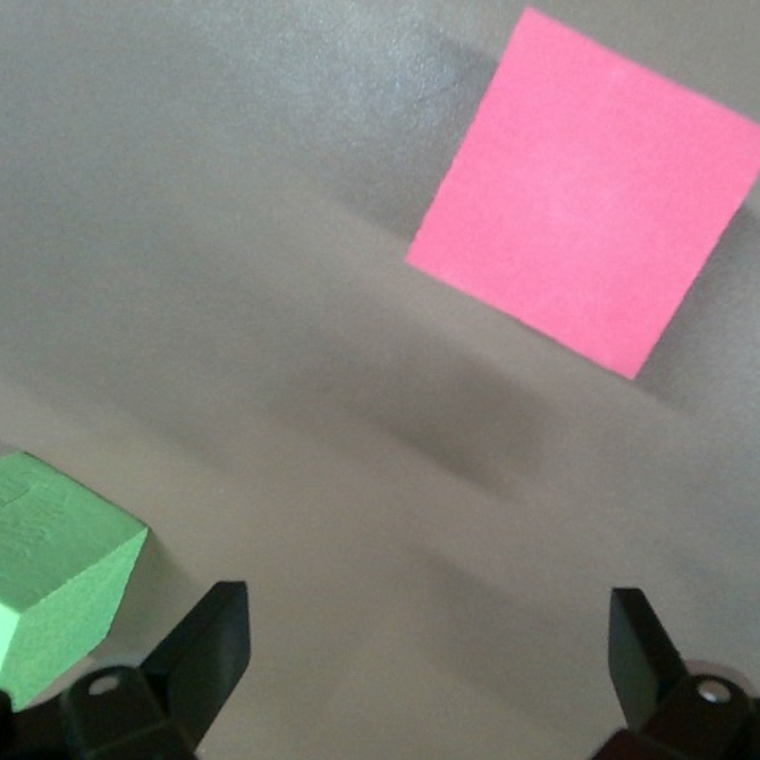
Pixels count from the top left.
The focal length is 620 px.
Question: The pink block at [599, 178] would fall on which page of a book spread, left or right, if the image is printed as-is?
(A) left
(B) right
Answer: B

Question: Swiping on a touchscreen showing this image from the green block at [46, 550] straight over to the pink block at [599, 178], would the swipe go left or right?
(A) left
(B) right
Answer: B

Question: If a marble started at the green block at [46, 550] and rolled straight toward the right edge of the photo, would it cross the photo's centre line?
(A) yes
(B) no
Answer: A

